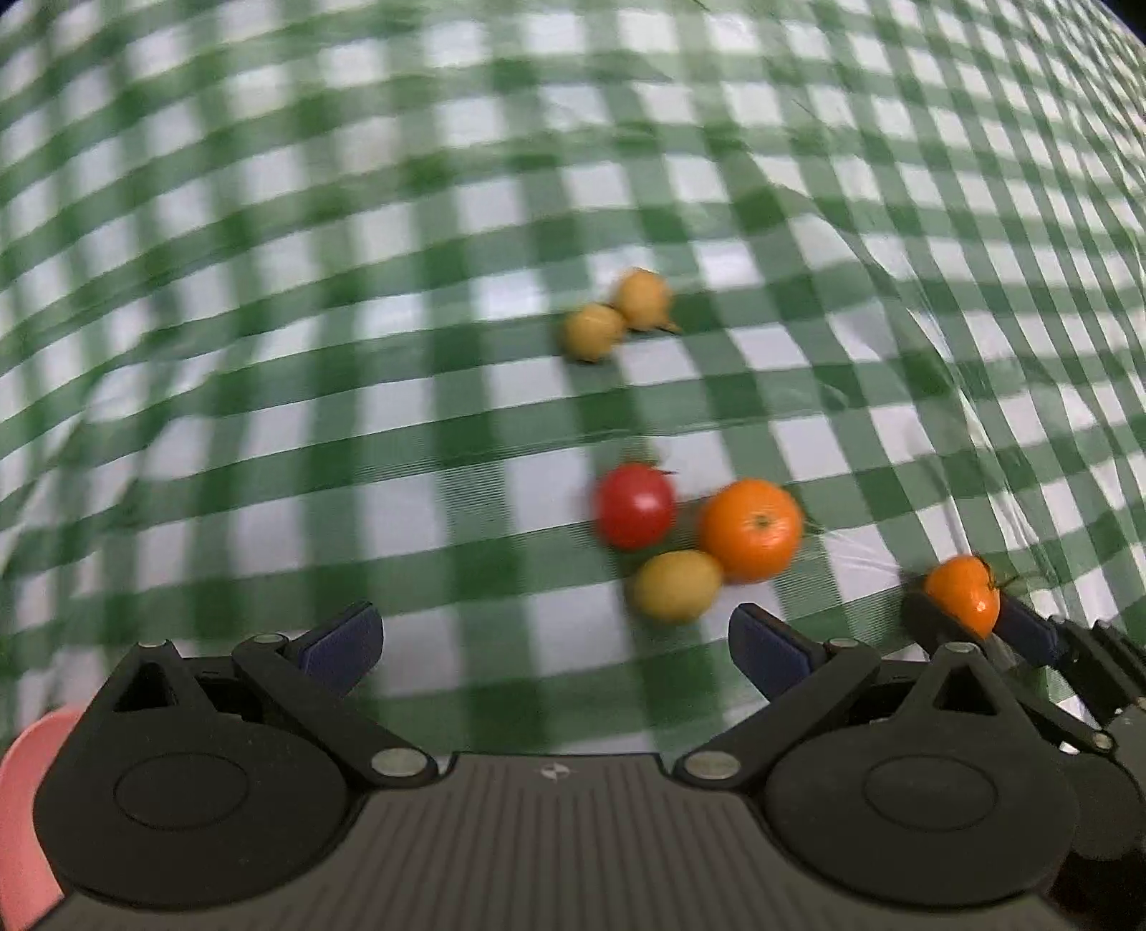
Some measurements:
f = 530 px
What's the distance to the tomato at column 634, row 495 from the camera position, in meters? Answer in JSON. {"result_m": 0.189}
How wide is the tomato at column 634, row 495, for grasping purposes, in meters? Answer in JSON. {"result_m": 0.029}
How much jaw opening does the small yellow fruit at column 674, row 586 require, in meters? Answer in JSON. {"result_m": 0.031}
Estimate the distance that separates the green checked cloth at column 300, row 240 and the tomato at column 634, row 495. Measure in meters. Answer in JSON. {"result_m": 0.237}
